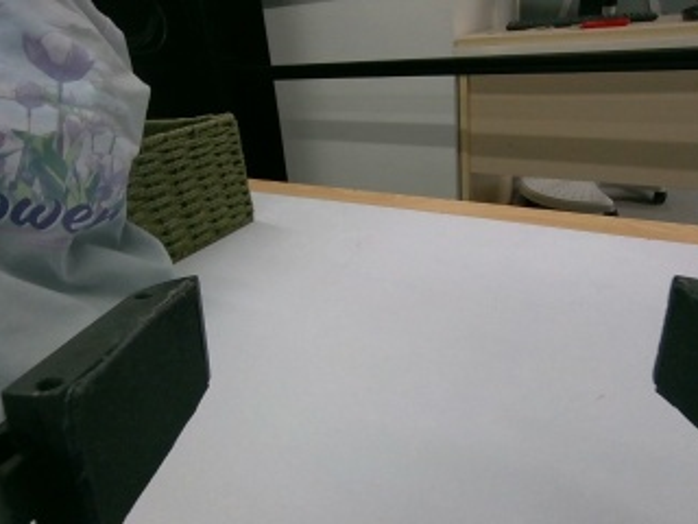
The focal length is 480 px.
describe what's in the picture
A gripper's two dark jaws are open over a white-topped table with a green woven basket and a pale fabric item with a purple flower print at the left, and another desk in the background.

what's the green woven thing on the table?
It's a woven basket.

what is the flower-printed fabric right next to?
a green woven basket

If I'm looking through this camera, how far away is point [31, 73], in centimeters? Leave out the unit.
31.9

